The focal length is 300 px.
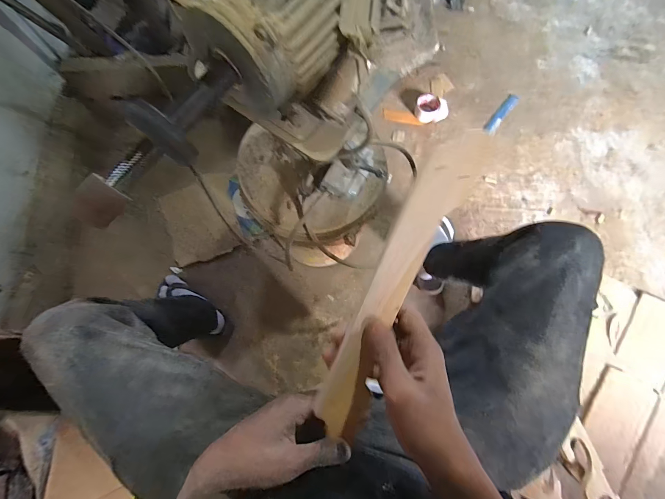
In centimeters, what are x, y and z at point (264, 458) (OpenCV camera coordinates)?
(-5.4, 16.7, 24.1)

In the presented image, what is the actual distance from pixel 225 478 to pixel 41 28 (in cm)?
116.7

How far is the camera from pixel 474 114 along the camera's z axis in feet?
3.39

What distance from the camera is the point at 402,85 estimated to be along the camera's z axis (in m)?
1.07

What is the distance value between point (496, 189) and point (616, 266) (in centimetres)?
40.2

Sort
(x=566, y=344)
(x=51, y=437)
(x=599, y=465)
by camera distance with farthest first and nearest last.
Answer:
(x=599, y=465) → (x=51, y=437) → (x=566, y=344)

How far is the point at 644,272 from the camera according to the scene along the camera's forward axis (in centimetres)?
87.6

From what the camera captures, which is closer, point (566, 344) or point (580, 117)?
point (566, 344)

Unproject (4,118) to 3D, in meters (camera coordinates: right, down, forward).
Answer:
(-0.772, -0.308, 0.711)

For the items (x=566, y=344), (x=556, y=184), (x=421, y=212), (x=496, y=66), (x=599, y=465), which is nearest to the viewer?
(x=421, y=212)

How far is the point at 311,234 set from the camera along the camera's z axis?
55.9 centimetres

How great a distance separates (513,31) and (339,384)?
1.44m

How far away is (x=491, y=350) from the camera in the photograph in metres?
0.39

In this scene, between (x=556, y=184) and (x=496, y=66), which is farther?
(x=496, y=66)

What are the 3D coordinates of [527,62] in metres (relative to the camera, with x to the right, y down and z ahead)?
(0.705, -0.673, 1.090)

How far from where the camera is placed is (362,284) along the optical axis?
2.888 feet

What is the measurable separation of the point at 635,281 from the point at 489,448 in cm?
87.7

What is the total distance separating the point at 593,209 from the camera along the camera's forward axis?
92.6 cm

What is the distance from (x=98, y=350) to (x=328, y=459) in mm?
294

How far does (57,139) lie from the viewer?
86.0 cm

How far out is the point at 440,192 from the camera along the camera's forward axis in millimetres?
225

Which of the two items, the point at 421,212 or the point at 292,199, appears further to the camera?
the point at 292,199

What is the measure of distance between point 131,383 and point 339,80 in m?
0.42
